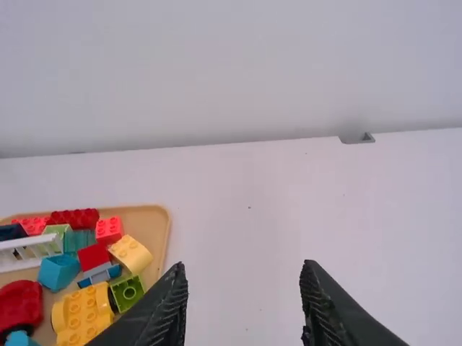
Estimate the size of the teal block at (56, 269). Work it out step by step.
Physical size ≈ 4.3 cm
Edges: (42, 259), (72, 280)
Size in the image = √((72 - 42)² + (280 - 259)²) = 37 px
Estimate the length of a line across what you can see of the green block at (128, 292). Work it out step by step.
Physical size ≈ 3.1 cm
Edges: (114, 298), (142, 287)
Size in the image = √((142 - 114)² + (298 - 287)²) = 30 px
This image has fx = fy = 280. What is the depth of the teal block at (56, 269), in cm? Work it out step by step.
Distance = focal length × physical size / size in the image = 280 × 4.3 / 37 = 32.5 cm
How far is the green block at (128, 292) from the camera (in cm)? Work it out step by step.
Distance = focal length × physical size / size in the image = 280 × 3.1 / 30 = 28.9 cm
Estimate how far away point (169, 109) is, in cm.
55.1
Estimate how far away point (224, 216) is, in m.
0.422
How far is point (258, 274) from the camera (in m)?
0.347
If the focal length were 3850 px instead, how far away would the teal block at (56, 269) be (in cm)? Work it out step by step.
Distance = focal length × physical size / size in the image = 3850 × 4.3 / 37 = 447.4 cm
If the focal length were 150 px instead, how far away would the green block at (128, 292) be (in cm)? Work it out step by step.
Distance = focal length × physical size / size in the image = 150 × 3.1 / 30 = 15.5 cm
